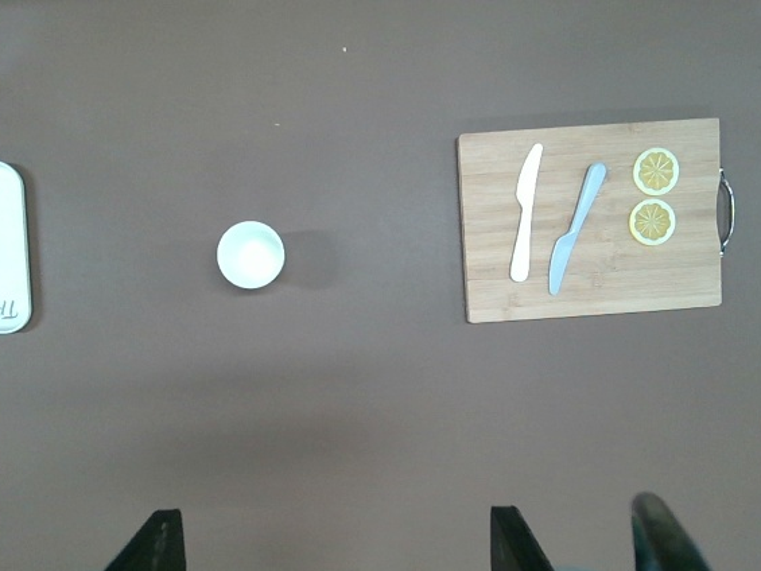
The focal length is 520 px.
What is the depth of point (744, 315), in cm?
68.0
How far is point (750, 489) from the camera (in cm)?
69.8
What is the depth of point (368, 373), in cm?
68.7
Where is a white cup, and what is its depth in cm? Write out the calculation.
Position in the image: (249, 248)
Edges: (226, 230), (274, 278)
Size in pixels = sqrt((274 - 226)**2 + (278 - 230)**2) = 68 px
Actual size ~ 7.7 cm
Distance = focal length * actual size / size in pixels = 520 * 7.7 / 68 = 58.9 cm
